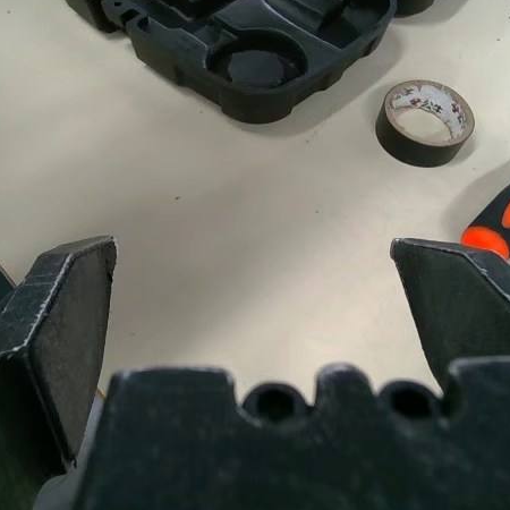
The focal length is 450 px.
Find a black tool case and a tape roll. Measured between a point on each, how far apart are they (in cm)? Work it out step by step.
Black tool case: pixel (258, 39), depth: about 27.7 cm
Tape roll: pixel (432, 98), depth: about 26.2 cm
Difference in the image plane: about 10.9 cm
Depth difference = 27.7 - 26.2 = 1.5 cm
Distance = sqrt(difference in the image plane^2 + depth difference^2) = sqrt(10.9^2 + 1.5^2) = 11.0 cm
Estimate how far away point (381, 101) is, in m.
0.267
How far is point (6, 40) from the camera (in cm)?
29.8
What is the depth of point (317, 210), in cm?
22.9
